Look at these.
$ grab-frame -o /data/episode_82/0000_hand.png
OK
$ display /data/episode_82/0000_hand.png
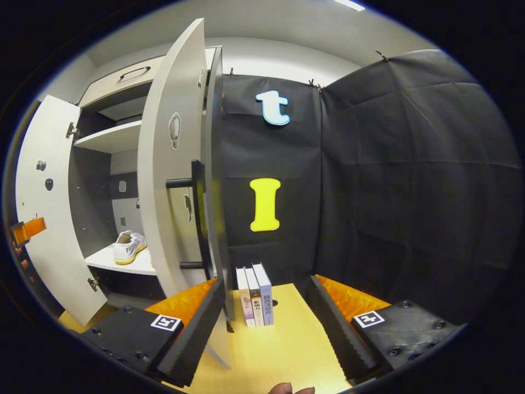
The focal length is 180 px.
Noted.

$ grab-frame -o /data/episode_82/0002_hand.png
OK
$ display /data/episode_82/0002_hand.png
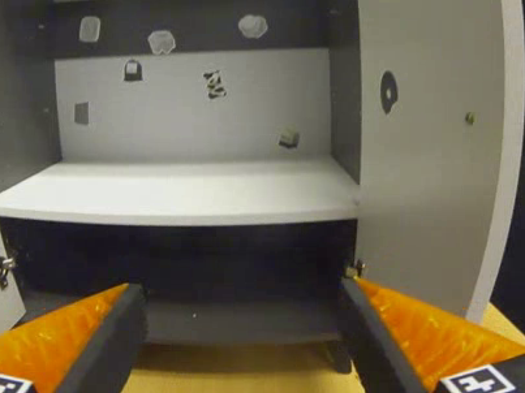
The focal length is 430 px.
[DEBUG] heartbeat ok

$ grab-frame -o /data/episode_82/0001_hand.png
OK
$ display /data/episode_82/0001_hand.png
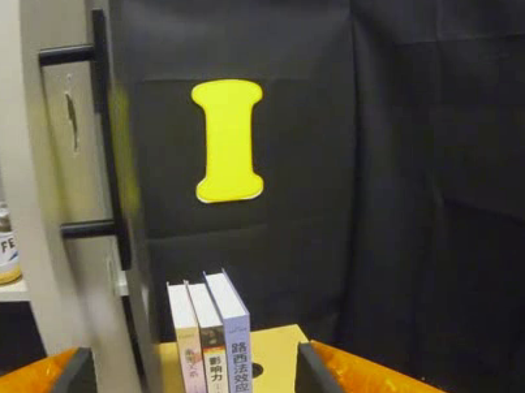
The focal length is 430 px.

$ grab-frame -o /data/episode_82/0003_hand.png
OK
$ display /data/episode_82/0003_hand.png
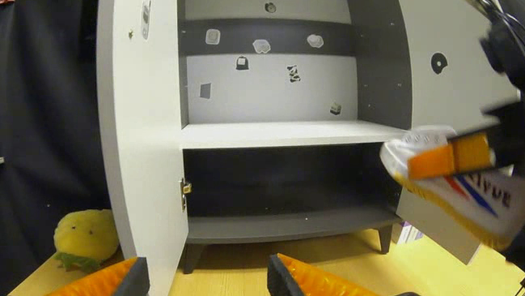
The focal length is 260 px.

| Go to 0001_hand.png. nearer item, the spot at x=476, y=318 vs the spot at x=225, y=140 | The spot at x=476, y=318 |
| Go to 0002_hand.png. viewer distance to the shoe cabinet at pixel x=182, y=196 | 54.4 cm |
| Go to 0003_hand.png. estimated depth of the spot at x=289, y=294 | 10.8 cm |
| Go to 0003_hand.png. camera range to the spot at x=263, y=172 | 72.1 cm |
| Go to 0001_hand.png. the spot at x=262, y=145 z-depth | 102.4 cm |
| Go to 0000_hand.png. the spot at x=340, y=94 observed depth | 80.7 cm |
